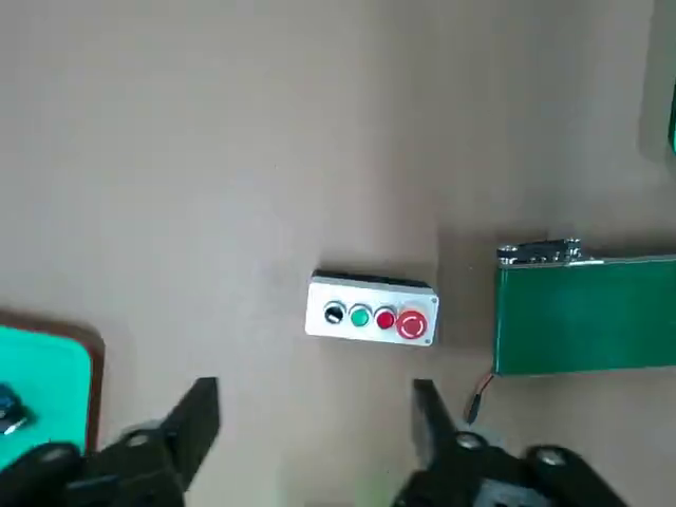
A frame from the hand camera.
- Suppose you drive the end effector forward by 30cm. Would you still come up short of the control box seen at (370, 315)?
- yes
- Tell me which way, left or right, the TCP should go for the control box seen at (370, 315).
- right
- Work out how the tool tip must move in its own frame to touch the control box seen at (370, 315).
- 4.1cm to the right, then 6.8cm down, then 36.6cm forward
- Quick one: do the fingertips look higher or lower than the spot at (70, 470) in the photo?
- higher
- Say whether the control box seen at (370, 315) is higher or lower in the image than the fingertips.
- higher
